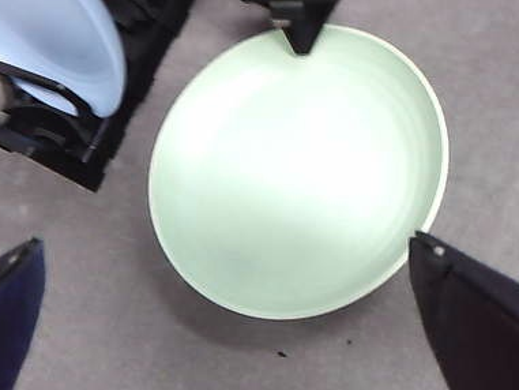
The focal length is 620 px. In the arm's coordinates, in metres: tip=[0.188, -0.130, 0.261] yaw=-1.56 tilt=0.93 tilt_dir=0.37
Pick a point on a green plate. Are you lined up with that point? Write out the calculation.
Green plate: at (301, 177)
Spot straight below the gripper: (435, 379)
Gap right in the picture ≈ -0.065 m
Gap up in the picture ≈ 0.129 m
Picture right, in the arm's axes = (cos(yaw), sin(yaw)) = (cos(-1.56), sin(-1.56)) = (0.011, -1.000)
Picture up, in the arm's axes = (-sin(yaw), cos(yaw)) = (1.000, 0.011)
Move = gap right × picture right + gap up × picture up = -0.065 × (0.011, -1.000) + 0.129 × (1.000, 0.011) = (0.128, 0.066) m
Target = tip + move = (0.188, -0.130) + (0.128, 0.066) = (0.316, -0.064) m
Length of the move = √(0.128² + 0.066²) = 0.144 m
Lined up (within 0.02 m)? 0.144 ≥ 0.02, so no
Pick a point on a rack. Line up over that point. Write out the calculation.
Rack: at (55, 124)
Spot straight below the gripper: (435, 379)
Gap right in the picture ≈ -0.259 m
Gap up in the picture ≈ 0.202 m
Picture right, in the arm's axes = (cos(yaw), sin(yaw)) = (cos(-1.56), sin(-1.56)) = (0.011, -1.000)
Picture up, in the arm's axes = (-sin(yaw), cos(yaw)) = (1.000, 0.011)
Move = gap right × picture right + gap up × picture up = -0.259 × (0.011, -1.000) + 0.202 × (1.000, 0.011) = (0.199, 0.261) m
Target = tip + move = (0.188, -0.130) + (0.199, 0.261) = (0.387, 0.131) m
Length of the move = √(0.199² + 0.261²) = 0.328 m
Lined up before the move (within 0.02 m)? 0.328 ≥ 0.02, so no
